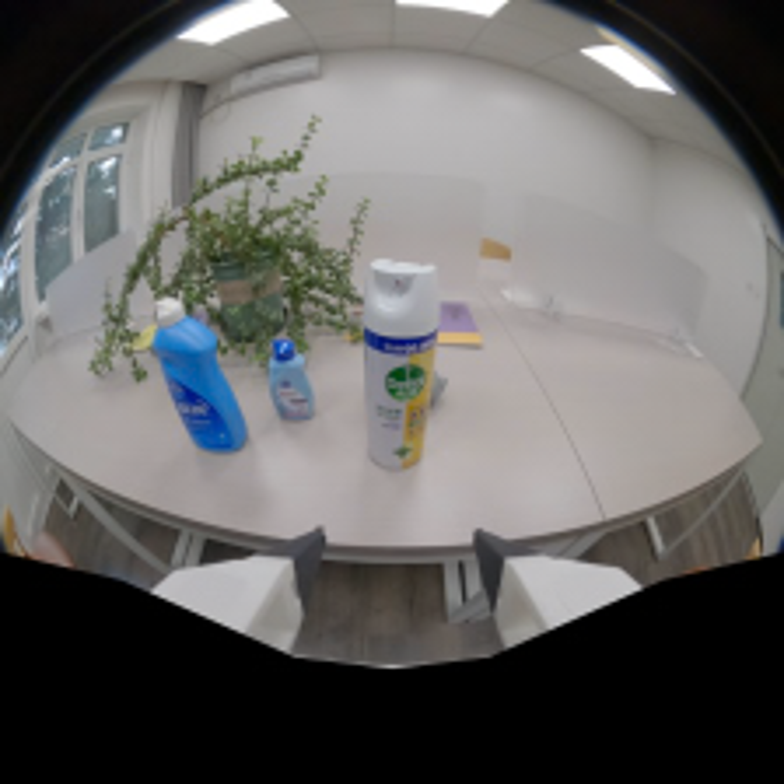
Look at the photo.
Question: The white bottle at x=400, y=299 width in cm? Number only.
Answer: 5.6

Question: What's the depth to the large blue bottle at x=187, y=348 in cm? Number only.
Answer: 25.0

